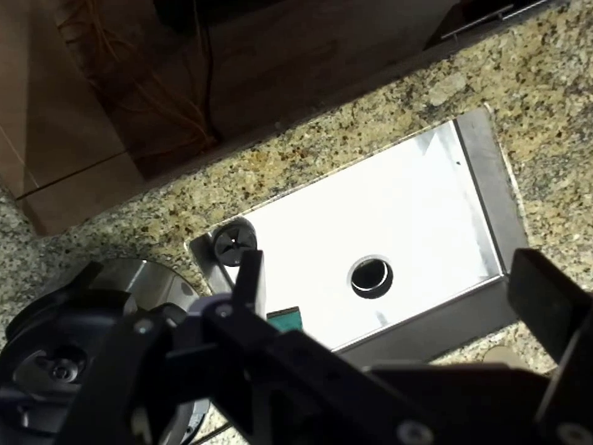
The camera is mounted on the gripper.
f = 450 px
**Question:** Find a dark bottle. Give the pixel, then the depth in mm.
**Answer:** This photo doesn't show any dark bottle.

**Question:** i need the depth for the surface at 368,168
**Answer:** approximately 871 millimetres

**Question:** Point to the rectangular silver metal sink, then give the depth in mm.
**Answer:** 365,229, 906 millimetres

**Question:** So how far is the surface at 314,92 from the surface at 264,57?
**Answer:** approximately 187 millimetres

